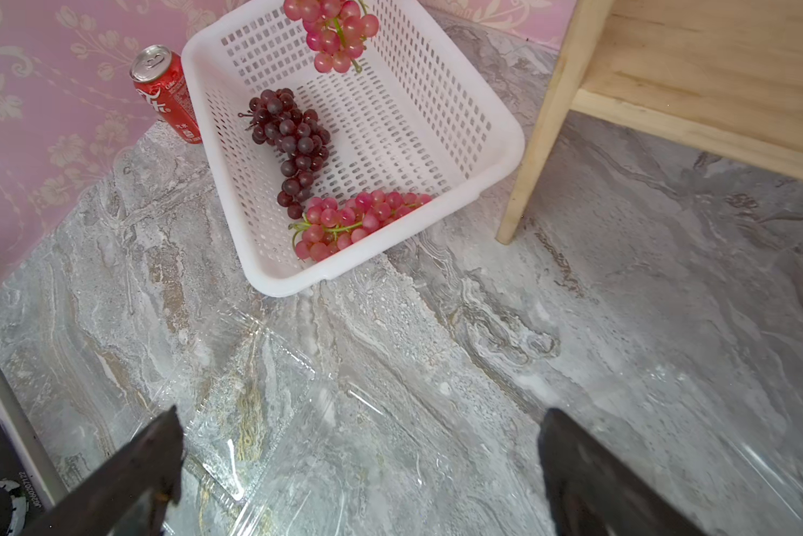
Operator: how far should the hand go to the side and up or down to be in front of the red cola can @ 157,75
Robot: 0.230 m left, 0.043 m up.
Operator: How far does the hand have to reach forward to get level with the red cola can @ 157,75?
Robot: 0.382 m.
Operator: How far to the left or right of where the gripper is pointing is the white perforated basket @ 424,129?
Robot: 0.082 m right.
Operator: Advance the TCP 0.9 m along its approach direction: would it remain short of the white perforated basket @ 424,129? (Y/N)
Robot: N.
